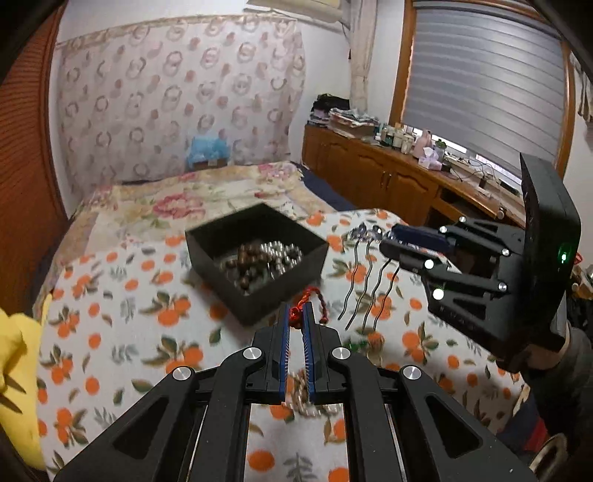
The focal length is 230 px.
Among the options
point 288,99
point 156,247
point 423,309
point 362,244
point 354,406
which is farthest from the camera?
point 288,99

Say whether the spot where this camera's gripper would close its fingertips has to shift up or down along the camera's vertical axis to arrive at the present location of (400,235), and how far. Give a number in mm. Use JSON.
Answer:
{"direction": "up", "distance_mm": 51}

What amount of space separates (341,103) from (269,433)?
2345 mm

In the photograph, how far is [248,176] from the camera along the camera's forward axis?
129.8 centimetres

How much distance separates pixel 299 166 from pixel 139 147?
4.532 ft

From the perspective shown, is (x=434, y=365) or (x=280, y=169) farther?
(x=280, y=169)

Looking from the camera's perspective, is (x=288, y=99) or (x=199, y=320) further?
(x=288, y=99)

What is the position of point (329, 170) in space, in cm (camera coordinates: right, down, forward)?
(29.9, -74.7, 196.8)

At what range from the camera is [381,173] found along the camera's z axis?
145.8 centimetres

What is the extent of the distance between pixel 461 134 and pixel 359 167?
2.930ft

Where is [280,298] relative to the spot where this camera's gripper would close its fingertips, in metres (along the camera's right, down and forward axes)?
(-0.017, 0.017, 0.121)

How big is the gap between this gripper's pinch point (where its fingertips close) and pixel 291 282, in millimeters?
117

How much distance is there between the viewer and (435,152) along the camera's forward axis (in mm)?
1206

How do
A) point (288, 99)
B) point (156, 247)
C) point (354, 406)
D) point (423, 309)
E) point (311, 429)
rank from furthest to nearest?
point (288, 99), point (156, 247), point (423, 309), point (311, 429), point (354, 406)

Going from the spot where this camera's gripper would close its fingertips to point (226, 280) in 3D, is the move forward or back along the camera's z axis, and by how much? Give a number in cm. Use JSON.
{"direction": "forward", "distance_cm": 8.0}

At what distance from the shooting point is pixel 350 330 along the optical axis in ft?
0.80

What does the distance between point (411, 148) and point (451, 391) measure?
177.0 centimetres

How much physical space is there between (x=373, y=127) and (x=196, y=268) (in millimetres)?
1894

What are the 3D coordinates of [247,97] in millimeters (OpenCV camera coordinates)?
(-433, -1377, 1657)

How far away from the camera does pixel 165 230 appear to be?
0.80m

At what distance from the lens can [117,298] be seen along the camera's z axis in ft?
0.73

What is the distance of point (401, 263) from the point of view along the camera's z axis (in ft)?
0.55

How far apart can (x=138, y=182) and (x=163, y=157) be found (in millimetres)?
666

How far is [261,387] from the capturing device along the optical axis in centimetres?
6.6

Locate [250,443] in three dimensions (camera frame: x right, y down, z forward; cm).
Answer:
(-3.8, 15.9, 13.7)

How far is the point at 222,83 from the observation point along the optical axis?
148.5 centimetres

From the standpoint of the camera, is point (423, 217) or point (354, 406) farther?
point (423, 217)
